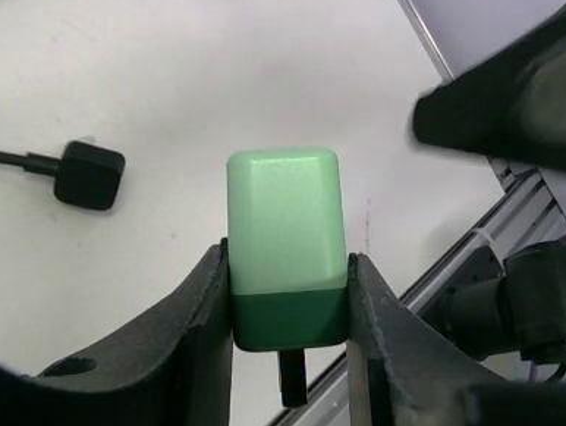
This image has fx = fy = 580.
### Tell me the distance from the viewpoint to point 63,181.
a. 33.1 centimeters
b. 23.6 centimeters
a

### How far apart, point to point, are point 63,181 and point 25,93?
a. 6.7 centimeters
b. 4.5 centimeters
a

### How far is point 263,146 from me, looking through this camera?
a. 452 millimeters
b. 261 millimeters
a

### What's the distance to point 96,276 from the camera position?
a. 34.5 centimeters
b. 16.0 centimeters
a

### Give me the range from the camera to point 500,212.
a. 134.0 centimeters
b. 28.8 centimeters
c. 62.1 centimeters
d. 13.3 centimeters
c

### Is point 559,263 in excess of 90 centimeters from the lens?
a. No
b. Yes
a

